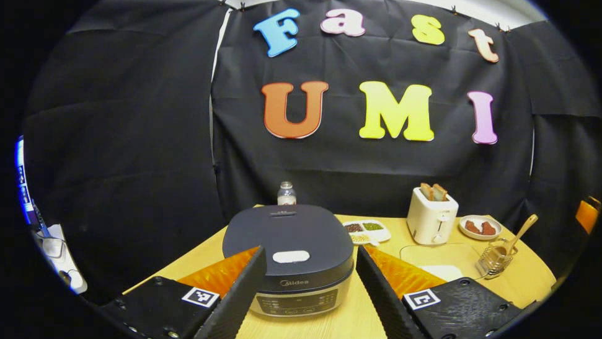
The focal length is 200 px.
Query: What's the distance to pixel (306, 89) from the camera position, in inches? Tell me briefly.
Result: Seen from the camera, pixel (306, 89) lies at a depth of 30.7 in.
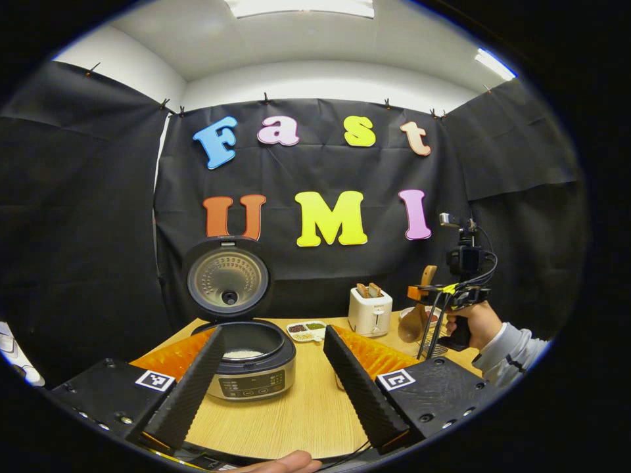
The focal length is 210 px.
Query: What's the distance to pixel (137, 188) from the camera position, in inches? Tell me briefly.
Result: Seen from the camera, pixel (137, 188) lies at a depth of 27.2 in.
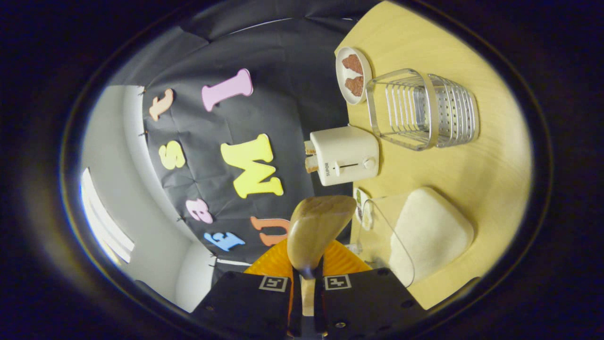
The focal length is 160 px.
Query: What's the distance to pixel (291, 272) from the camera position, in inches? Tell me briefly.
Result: Seen from the camera, pixel (291, 272) lies at a depth of 2.9 in.
